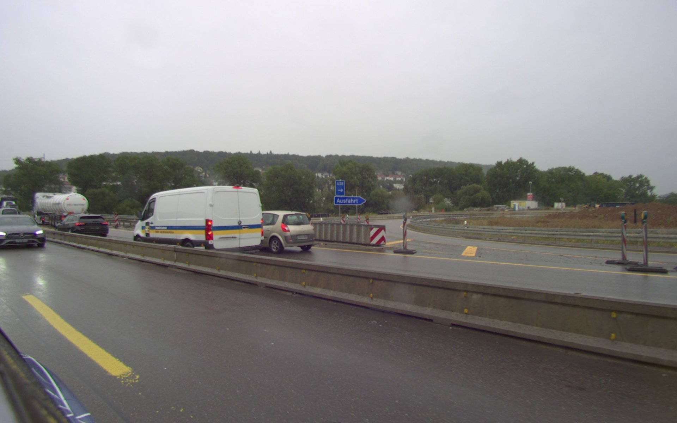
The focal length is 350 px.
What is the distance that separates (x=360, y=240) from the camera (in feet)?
51.7

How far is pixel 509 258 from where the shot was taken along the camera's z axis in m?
11.5

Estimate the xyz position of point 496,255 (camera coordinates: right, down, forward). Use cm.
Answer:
(577, 155, 1242)

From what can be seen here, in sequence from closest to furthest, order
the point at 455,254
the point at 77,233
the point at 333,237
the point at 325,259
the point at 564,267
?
the point at 564,267 < the point at 325,259 < the point at 455,254 < the point at 333,237 < the point at 77,233

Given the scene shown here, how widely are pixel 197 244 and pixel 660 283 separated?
11079 millimetres

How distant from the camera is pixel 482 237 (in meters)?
26.7

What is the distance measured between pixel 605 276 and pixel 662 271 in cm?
180

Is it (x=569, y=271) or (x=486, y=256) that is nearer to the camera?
(x=569, y=271)

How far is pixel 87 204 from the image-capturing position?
1377 inches

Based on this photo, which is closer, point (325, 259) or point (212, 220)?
point (212, 220)

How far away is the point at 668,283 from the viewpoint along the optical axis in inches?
277

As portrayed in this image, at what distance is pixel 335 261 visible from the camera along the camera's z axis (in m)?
11.0

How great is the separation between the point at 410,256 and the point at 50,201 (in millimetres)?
41720

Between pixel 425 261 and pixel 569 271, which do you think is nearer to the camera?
pixel 569 271

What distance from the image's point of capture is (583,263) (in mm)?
10251

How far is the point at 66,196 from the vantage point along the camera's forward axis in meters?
33.7

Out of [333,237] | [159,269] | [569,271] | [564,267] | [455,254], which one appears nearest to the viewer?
[569,271]

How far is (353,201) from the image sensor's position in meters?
21.1

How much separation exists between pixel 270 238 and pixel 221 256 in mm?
2160

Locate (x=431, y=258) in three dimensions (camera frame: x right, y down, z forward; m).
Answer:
(3.24, 1.55, 11.54)

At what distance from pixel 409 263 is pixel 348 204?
10.5 meters

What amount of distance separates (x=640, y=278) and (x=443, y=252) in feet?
20.3

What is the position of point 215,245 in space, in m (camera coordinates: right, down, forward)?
(-3.14, 0.90, 9.41)
